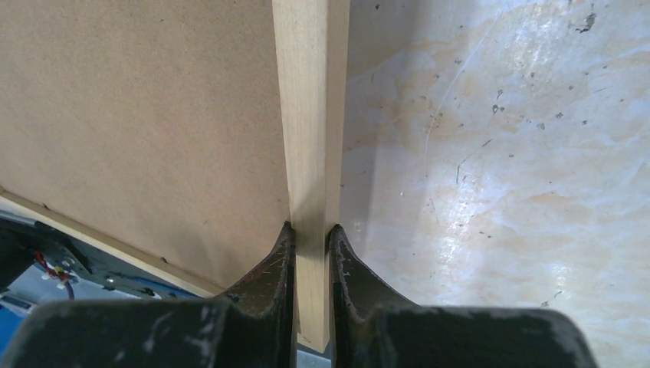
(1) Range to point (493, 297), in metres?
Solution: Approx. 0.231 meters.
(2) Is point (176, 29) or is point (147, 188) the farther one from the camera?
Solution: Point (147, 188).
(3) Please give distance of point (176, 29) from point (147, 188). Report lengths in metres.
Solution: Approx. 0.124 meters.
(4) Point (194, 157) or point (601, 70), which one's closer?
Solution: Point (601, 70).
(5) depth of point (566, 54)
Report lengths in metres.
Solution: Approx. 0.121 meters.
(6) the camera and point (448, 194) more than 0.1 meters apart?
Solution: Yes.
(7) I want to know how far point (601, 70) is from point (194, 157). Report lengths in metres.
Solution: Approx. 0.187 meters.
